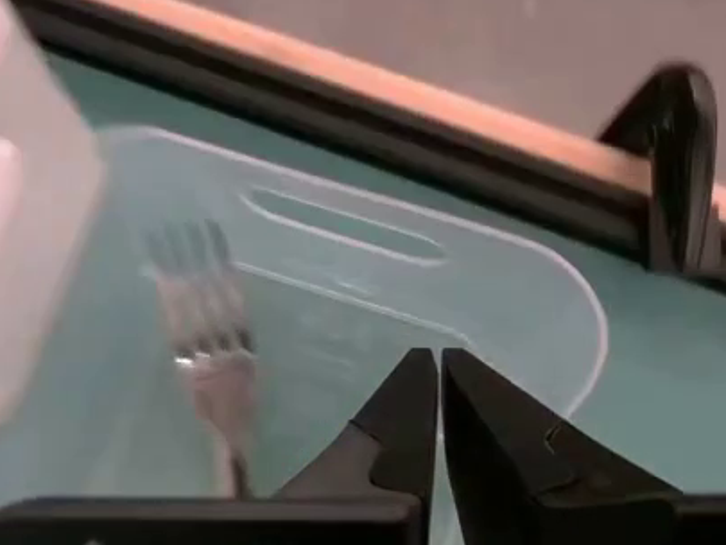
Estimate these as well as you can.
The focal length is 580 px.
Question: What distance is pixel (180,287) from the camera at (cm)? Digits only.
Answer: 21.7

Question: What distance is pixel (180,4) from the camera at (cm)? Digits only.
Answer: 24.7

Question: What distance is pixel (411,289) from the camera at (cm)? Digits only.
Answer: 21.8

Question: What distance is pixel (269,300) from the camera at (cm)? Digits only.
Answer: 21.8

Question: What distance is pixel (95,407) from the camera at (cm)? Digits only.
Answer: 21.1

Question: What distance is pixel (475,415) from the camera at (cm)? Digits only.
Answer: 8.0

